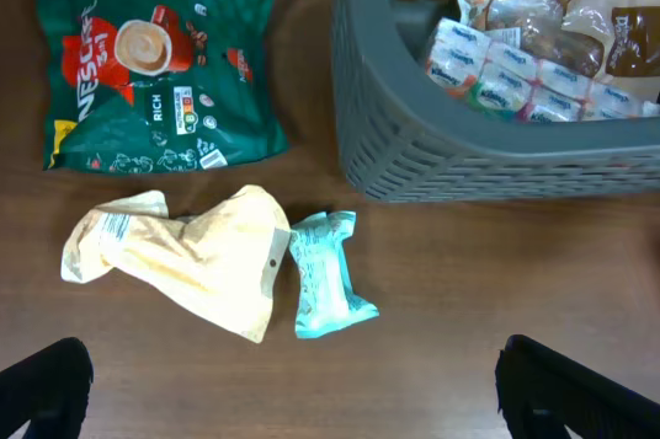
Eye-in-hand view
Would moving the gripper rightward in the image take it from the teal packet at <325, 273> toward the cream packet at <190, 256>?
no

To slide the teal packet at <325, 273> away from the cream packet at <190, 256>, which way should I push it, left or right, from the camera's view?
right

